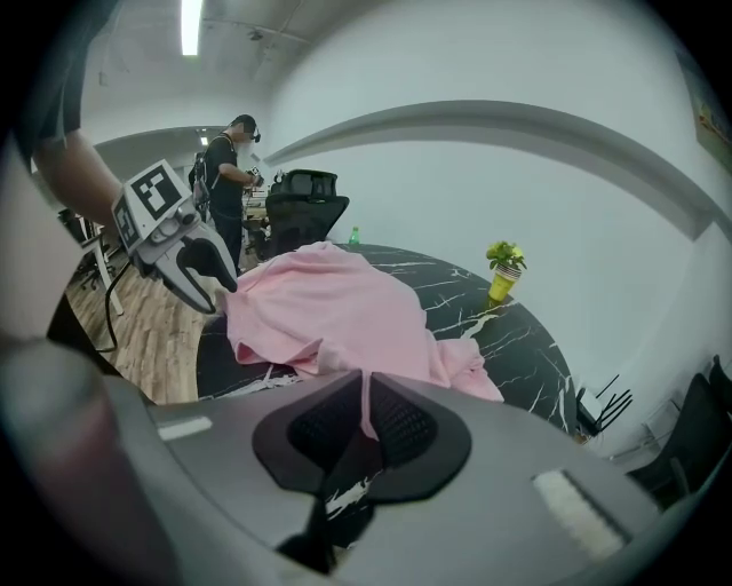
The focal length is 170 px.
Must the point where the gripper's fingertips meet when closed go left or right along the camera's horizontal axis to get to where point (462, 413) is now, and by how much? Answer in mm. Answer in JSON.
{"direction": "right", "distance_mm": 45}

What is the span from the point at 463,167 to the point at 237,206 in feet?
5.595

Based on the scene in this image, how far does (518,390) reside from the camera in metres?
0.191

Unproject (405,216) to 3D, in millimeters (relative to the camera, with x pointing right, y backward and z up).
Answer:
(225, -1068, 466)

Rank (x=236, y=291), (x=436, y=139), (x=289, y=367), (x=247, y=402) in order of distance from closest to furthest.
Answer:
(x=247, y=402) → (x=289, y=367) → (x=236, y=291) → (x=436, y=139)

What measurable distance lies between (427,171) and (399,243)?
489 mm

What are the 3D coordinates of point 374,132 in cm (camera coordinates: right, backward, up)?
(2.7, -103.6, 117.2)

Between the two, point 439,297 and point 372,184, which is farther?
point 372,184

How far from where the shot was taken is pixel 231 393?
5.64 inches

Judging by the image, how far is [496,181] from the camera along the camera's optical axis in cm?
64.6

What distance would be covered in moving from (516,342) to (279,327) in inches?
17.17

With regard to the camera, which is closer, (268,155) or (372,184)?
(372,184)

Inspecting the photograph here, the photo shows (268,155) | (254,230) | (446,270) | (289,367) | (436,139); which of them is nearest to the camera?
(289,367)

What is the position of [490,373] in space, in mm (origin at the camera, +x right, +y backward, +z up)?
(184, -220, -132)

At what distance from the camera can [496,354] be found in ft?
0.848

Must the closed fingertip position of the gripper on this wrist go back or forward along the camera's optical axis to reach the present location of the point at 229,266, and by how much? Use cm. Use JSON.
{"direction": "forward", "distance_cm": 11.2}

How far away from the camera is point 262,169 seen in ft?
9.069

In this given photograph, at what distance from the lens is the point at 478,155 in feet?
2.166

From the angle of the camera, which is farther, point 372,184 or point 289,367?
point 372,184

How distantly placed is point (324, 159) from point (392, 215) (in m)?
1.124

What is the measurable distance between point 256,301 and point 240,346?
0.241 feet

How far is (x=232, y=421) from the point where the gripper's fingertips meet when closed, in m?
0.077

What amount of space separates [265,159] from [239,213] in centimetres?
235.6

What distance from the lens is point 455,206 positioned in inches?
32.69

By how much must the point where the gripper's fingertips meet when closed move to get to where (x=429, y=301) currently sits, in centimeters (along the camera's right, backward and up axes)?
(14.2, -28.0, 2.2)

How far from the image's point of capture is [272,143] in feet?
6.887

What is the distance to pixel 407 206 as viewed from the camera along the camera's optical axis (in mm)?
1037
